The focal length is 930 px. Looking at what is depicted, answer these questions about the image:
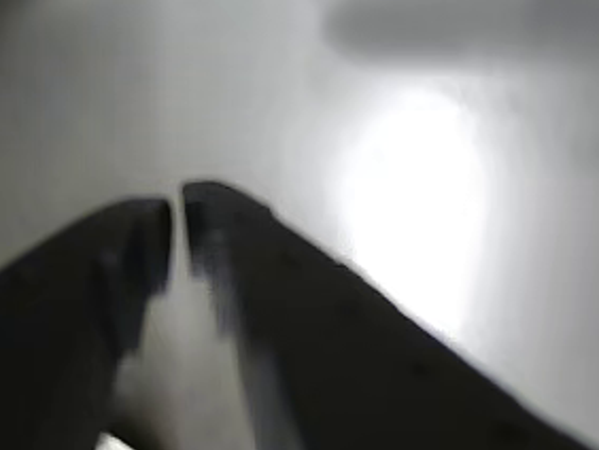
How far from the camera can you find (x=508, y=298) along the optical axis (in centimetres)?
14.7

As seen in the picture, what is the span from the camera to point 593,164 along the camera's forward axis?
12.8cm

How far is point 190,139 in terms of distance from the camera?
0.539 ft

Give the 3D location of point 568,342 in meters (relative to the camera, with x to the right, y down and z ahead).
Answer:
(0.044, 0.019, 0.145)

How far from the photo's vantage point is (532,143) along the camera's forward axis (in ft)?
0.431

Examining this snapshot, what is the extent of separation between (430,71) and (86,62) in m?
0.068

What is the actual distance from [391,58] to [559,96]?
26 mm

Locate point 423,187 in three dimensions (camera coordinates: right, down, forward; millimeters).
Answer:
(20, -6, 145)

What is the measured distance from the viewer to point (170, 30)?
6.04 inches

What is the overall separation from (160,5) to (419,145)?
0.164 feet

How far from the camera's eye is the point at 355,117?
14.5 cm

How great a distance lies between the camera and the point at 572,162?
5.09 inches

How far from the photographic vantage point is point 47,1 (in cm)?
16.3

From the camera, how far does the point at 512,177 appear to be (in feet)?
0.446

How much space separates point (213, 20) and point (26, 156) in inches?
2.44

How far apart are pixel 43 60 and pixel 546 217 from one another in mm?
99

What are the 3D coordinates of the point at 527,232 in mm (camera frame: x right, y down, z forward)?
(35, 1, 139)
